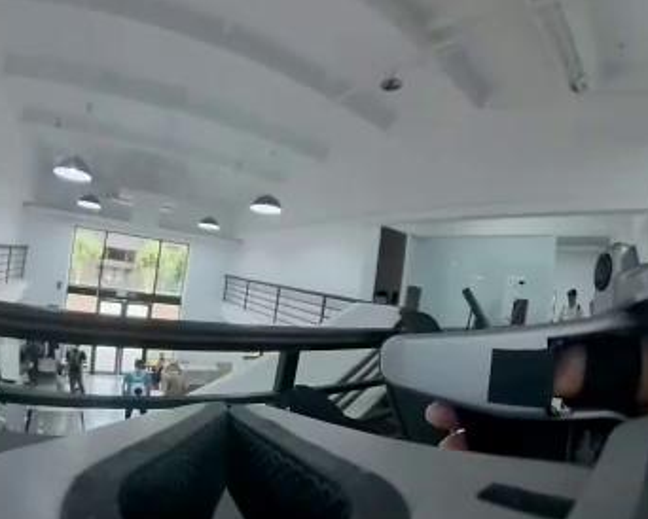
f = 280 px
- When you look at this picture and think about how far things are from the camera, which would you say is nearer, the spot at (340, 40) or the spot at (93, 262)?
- The spot at (340, 40).
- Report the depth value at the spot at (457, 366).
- 0.11 m.
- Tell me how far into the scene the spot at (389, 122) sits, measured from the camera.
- 4.49 m.
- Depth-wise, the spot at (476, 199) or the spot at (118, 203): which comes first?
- The spot at (476, 199).
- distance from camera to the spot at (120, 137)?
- 3.94 m.
